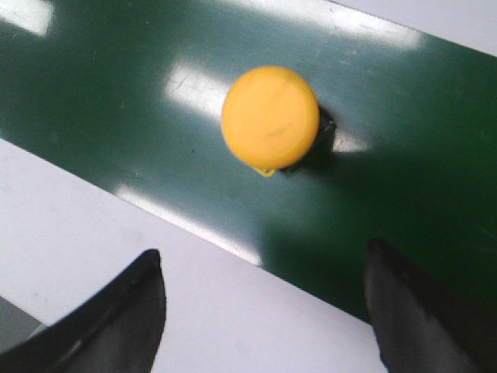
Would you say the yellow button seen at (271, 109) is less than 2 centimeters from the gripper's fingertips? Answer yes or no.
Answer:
no
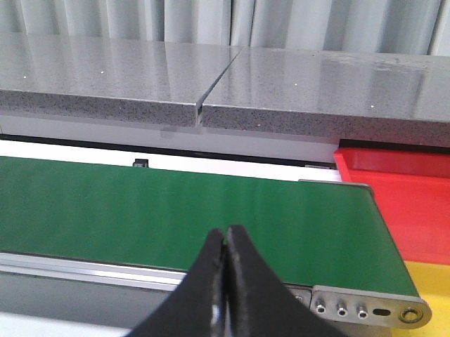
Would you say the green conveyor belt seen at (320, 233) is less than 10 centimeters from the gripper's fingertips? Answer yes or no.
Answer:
no
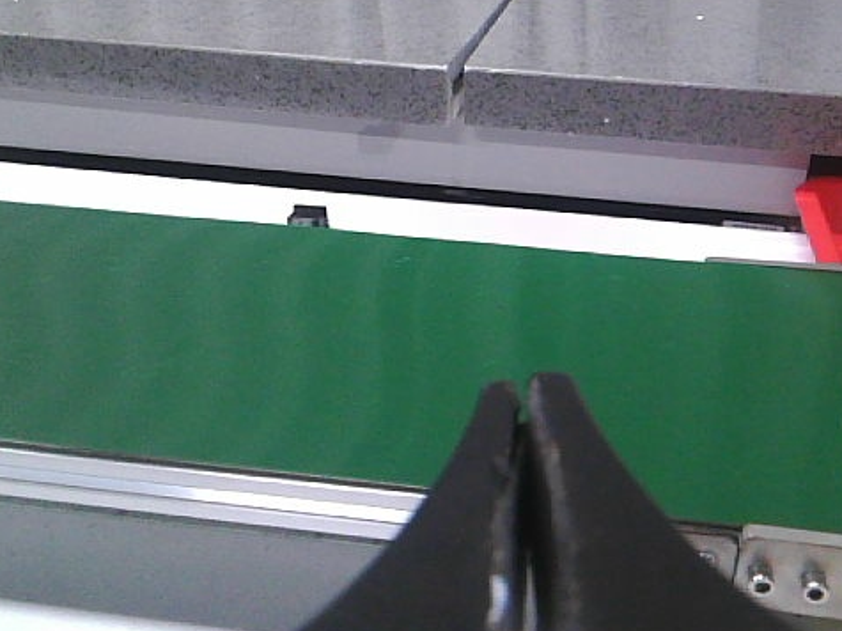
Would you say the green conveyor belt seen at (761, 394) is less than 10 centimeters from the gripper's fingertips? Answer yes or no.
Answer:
no
